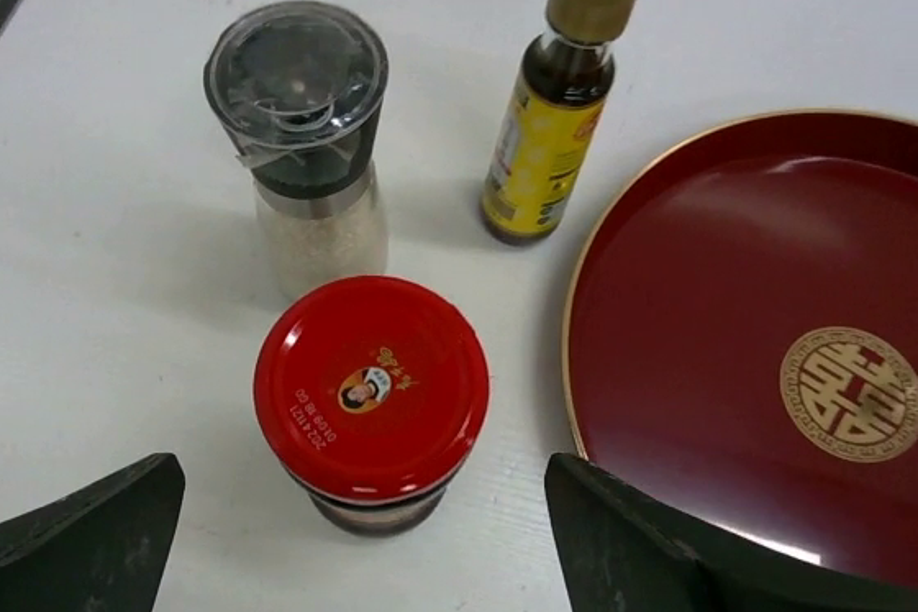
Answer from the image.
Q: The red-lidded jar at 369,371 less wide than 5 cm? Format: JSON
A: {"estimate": false}
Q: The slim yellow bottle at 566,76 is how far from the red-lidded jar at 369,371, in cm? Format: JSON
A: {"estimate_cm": 14.9}
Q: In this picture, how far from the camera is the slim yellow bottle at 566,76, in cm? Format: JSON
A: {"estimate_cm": 24.1}
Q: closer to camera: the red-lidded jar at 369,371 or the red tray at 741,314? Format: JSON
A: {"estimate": "red-lidded jar"}
